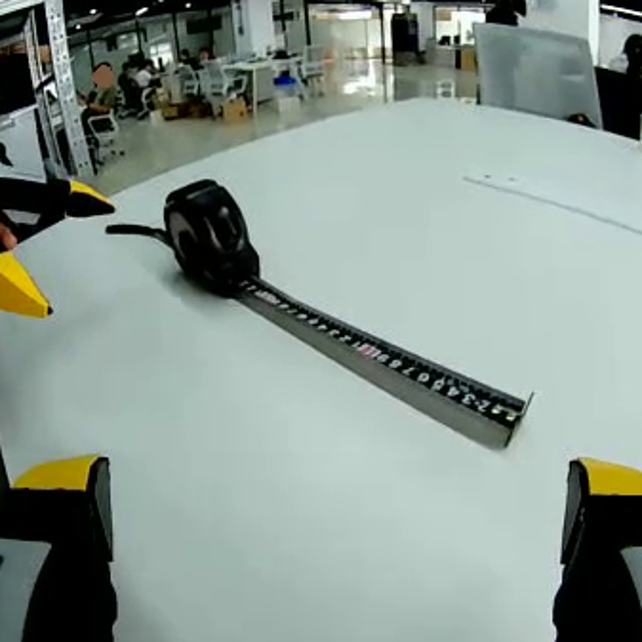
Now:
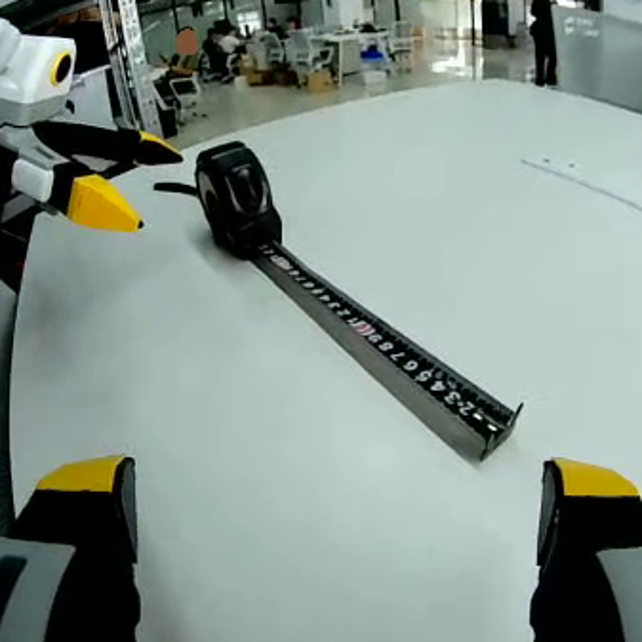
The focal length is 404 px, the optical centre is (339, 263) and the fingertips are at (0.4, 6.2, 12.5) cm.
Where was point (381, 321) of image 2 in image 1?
[385, 341]
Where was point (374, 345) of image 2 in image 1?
[384, 364]
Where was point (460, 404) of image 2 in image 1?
[476, 404]
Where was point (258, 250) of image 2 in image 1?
[239, 287]
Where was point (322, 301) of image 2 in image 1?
[320, 331]
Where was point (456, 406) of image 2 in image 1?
[474, 406]
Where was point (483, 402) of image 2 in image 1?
[497, 398]
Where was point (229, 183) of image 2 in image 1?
[208, 222]
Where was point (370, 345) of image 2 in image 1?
[380, 365]
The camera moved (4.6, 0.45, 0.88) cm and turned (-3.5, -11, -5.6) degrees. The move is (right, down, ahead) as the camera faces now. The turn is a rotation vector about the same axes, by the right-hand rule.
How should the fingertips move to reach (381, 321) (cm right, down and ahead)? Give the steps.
Match in image 1: (385, 341)
Lens distortion: small
With the camera's turn undone = (385, 341) rotated by (3.5, 11, 5.6) degrees = (458, 326)
Shift in x = 458 - 381 = 77 px
Pixels from centre = 458 - 339 = 119 px
Depth = (focal length * move right - pixels from centre * move ahead) / shift = (404 * 4.6 - 119 * 0.88) / 77 = (1858.4 - 104.72) / 77 = 1753.68 / 77 = 22.8 cm
Right of the camera = (x - centre x) * depth / focal length = (381 - 339) * 22.8 / 404 = 2.4 cm
Down from the camera = (y - centre y) * depth / focal length = (321 - 263) * 22.8 / 404 = 3.3 cm
From the fingertips = (right, down, depth) - fingertips = (2.4, 3.3, 22.8) - (0.4, 6.2, 12.5) = (2.0, -2.9, 10.3) cm
Between the fingers? no
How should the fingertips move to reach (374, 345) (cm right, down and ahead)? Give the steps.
Match in image 1: (384, 364)
Lens distortion: small
With the camera's turn undone = (384, 364) rotated by (3.5, 11, 5.6) degrees = (455, 349)
Shift in x = 455 - 374 = 81 px
Pixels from centre = 455 - 339 = 116 px
Depth = (focal length * move right - pixels from centre * move ahead) / shift = (404 * 4.6 - 116 * 0.88) / 81 = (1858.4 - 102.08) / 81 = 1756.32 / 81 = 21.7 cm
Right of the camera = (x - centre x) * depth / focal length = (374 - 339) * 21.7 / 404 = 1.9 cm
Down from the camera = (y - centre y) * depth / focal length = (345 - 263) * 21.7 / 404 = 4.4 cm
From the fingertips = (right, down, depth) - fingertips = (1.9, 4.4, 21.7) - (0.4, 6.2, 12.5) = (1.5, -1.8, 9.2) cm
Between the fingers? no
